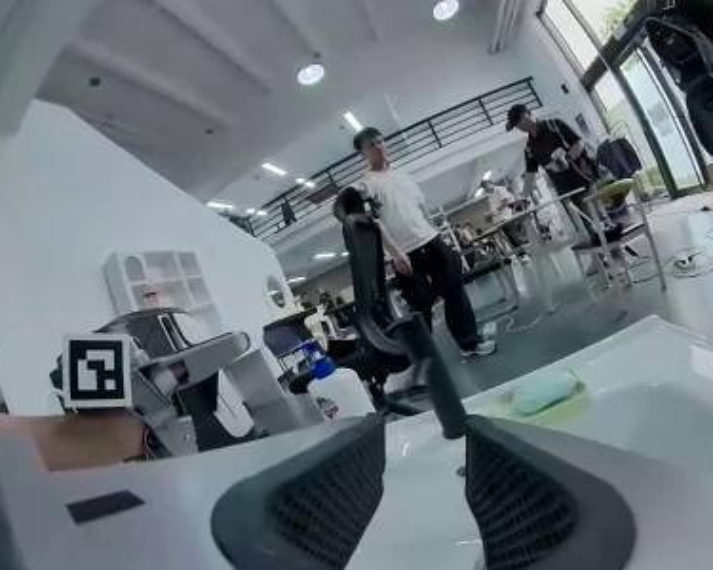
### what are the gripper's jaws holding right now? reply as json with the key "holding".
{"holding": null}

### Between point x=335, y=48 and point x=339, y=392, what's closest to the camera?
Point x=339, y=392.

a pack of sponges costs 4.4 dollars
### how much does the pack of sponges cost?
4.4 dollars

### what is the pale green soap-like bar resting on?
a yellow-green dish

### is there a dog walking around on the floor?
no, there's no dog in view.

### From the camera's point of view, is the spot at pixel x=339, y=388 more than 80 centimeters away?
No.

